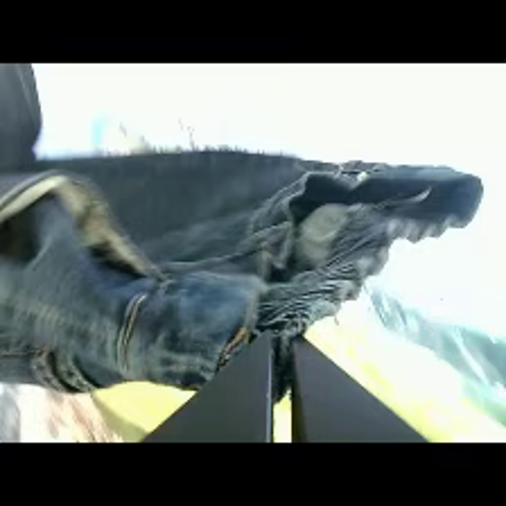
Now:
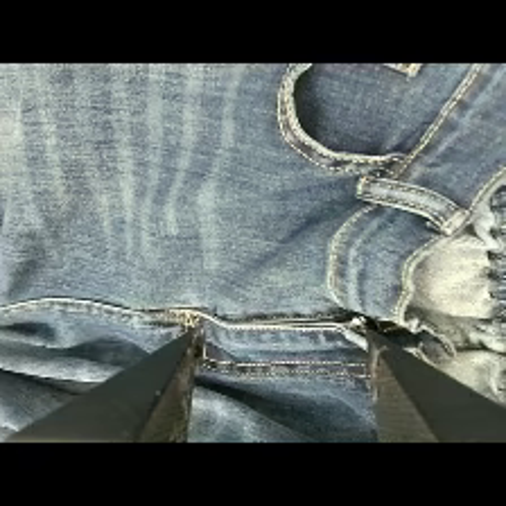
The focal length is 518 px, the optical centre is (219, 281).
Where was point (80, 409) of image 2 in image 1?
on the gripper
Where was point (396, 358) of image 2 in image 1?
on the gripper
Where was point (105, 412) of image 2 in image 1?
on the gripper
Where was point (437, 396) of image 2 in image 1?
on the gripper
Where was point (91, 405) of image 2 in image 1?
on the gripper
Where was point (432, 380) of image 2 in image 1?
on the gripper
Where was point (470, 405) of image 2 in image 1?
on the gripper
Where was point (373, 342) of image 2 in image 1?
on the gripper
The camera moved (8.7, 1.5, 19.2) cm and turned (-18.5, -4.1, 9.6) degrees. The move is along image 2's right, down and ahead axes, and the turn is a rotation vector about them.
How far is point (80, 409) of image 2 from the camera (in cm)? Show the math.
Same point in image 1: it moves with the camera, so can't triangulate
Estimated depth ≈ 11.1 cm
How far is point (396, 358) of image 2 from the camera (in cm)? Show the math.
Same point in image 1: it moves with the camera, so can't triangulate
Estimated depth ≈ 14.1 cm
